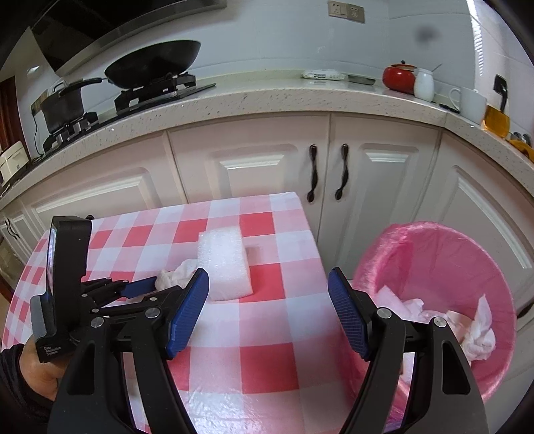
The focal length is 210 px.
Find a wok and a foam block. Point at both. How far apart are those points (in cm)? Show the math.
Wok: at (154, 63), depth ≈ 35.2 cm
Foam block: at (224, 267), depth ≈ 20.2 cm
Difference in the image plane ≈ 51.6 cm
Depth difference = 35.2 − 20.2 = 15.0 cm
Straight-line distance = √(difference in the image plane² + depth difference²) = √(51.6² + 15.0²) = 53.7 cm
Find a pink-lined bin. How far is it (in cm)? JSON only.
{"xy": [434, 254], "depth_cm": 22.3}
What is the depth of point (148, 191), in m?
0.386
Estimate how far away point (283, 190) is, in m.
0.416
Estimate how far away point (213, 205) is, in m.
0.386
